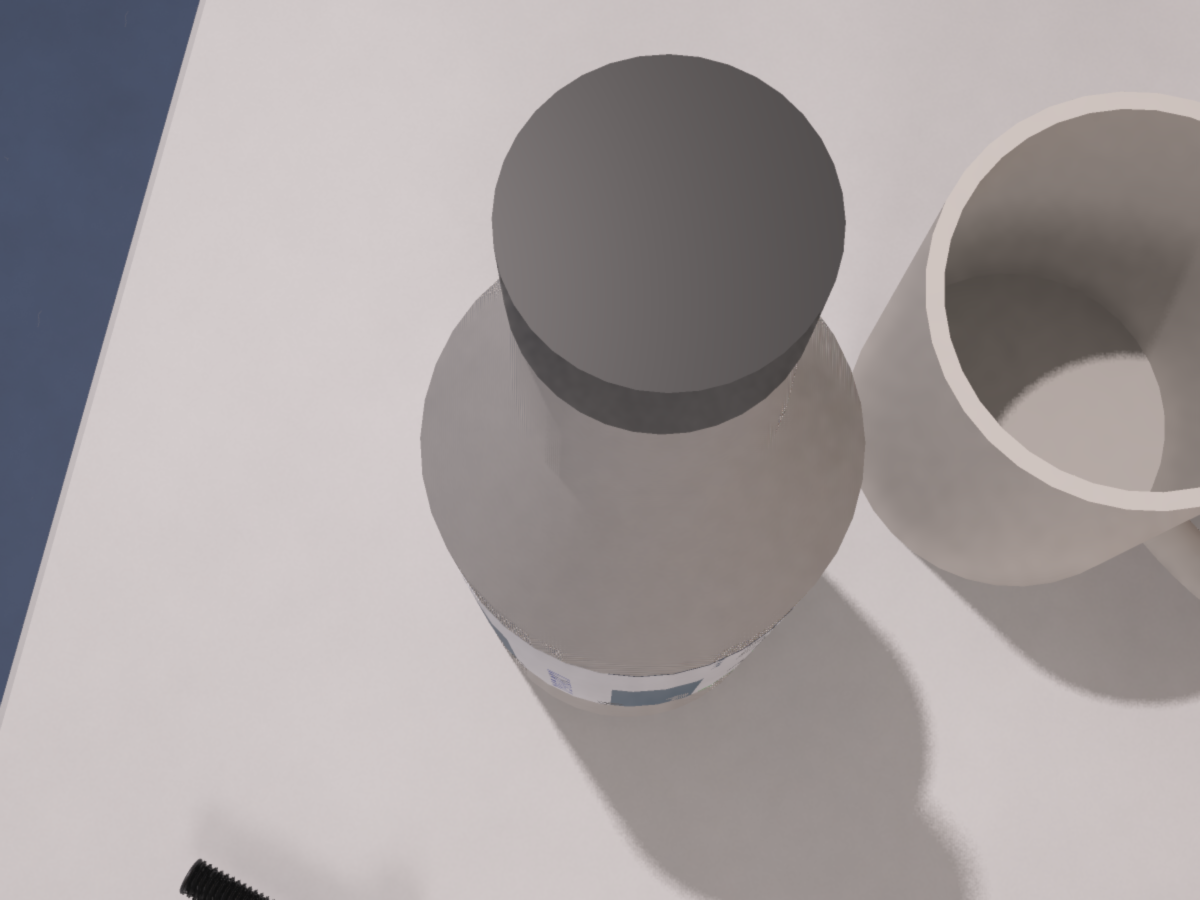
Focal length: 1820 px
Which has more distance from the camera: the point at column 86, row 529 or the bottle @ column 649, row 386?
The point at column 86, row 529.

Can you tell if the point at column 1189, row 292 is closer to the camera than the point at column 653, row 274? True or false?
False.

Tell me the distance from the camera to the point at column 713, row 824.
37.1 cm.

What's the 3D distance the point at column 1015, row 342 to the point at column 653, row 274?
24.8 cm.

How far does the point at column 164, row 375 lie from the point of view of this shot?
38.9 cm.

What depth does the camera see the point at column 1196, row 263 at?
34.1 cm.

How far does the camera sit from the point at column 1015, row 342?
38.6 cm.

